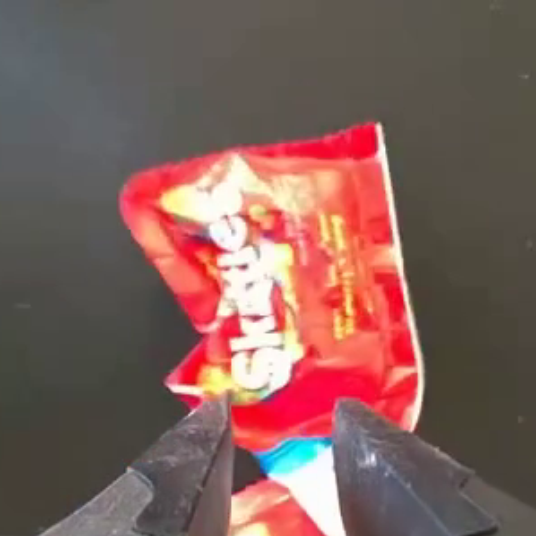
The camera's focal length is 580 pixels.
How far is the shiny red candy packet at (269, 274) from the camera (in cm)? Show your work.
Physical size ≈ 7.6 cm
Opposite edges: (247, 147), (298, 436)
Apparent size = √((298 - 247)² + (436 - 147)²) = 293 px
Depth = focal length × physical size / apparent size = 580 × 7.6 / 293 = 15.0 cm
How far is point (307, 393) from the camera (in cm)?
15.0
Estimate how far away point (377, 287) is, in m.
0.149
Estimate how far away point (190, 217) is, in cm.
14.6
